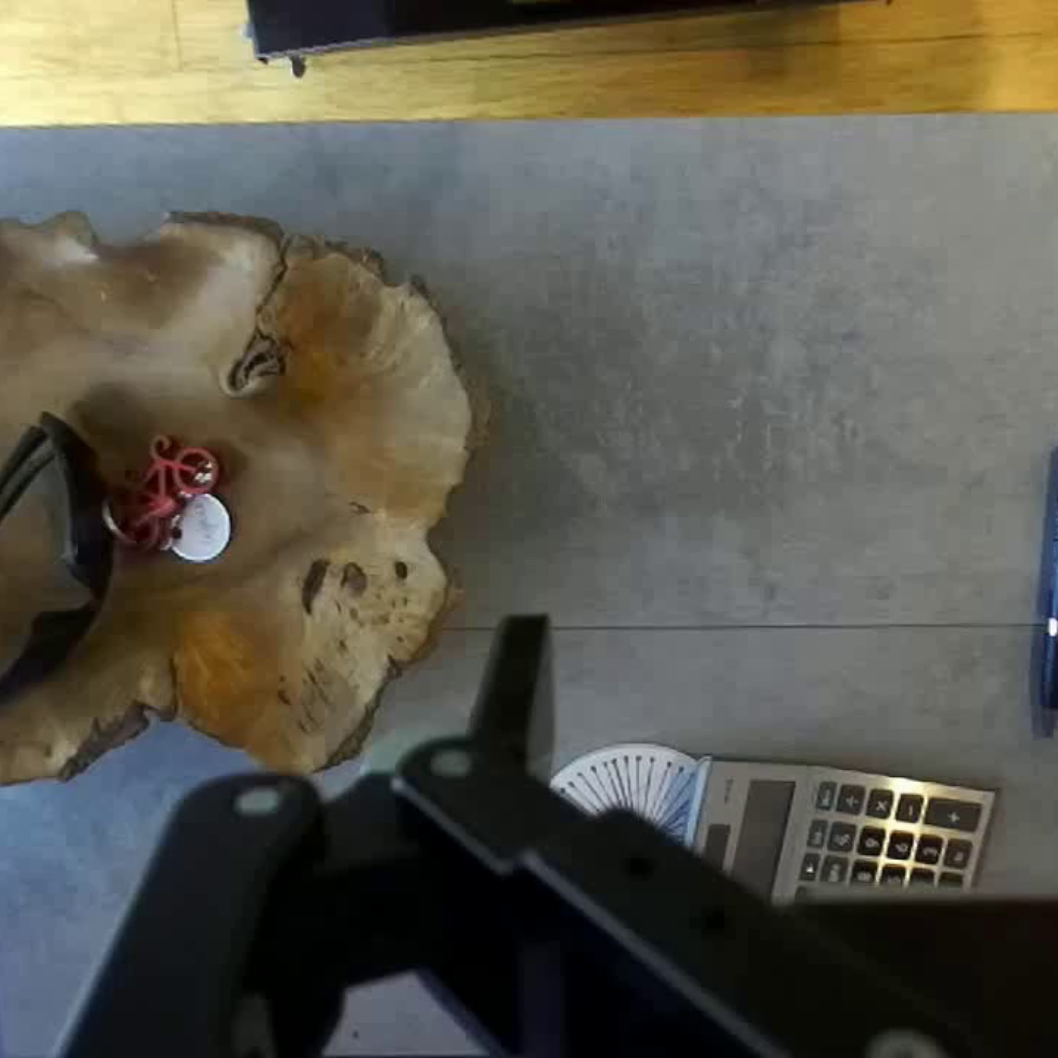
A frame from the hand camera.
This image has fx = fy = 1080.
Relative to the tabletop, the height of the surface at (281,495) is 17 millimetres.
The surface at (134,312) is 26 millimetres above the tabletop.
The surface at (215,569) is 18 millimetres above the tabletop.
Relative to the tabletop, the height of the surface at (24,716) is 43 millimetres.
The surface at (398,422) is 34 millimetres above the tabletop.
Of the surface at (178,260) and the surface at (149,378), the surface at (149,378) is lower.
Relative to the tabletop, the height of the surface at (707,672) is 0 millimetres.
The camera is 476 millimetres above the tabletop.
